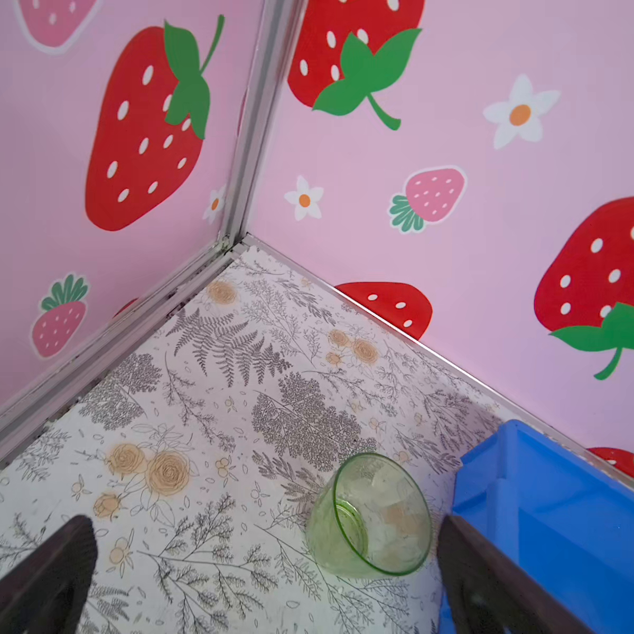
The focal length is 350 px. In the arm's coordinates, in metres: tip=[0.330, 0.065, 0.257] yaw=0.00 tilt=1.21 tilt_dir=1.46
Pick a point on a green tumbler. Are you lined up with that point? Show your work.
Green tumbler: pixel (369, 522)
Spot straight below the gripper: (173, 625)
Offset right in the picture: about 0.176 m
Offset up in the picture: about 0.076 m
Picture right, in the arm's axes = (cos(yaw), sin(yaw)) = (cos(0.00), sin(0.00)) = (1.000, 0.000)
Picture up, in the arm's axes = (-sin(yaw), cos(yaw)) = (0.000, 1.000)
Move = offset right * picture right + offset up * picture up = 0.176 * (1.000, 0.000) + 0.076 * (0.000, 1.000) = (0.176, 0.076) m
Goal = tip + move = (0.330, 0.065) + (0.176, 0.076) = (0.506, 0.141) m
Distance to move = sqrt(0.176^2 + 0.076^2) = 0.192 m
Lined up (within 0.02 m)? 0.192 >= 0.02, so no
